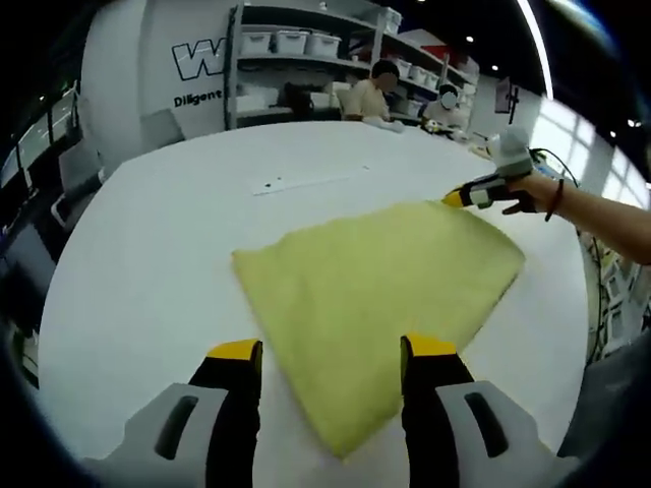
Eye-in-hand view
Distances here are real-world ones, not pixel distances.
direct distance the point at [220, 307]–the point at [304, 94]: 2.2 m.
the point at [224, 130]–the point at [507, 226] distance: 2.6 m.
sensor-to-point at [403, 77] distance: 2.1 m.
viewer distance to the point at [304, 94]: 1.7 m.
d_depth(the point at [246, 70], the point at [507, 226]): 1.3 m.
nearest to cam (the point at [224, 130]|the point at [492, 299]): The point at [492, 299].
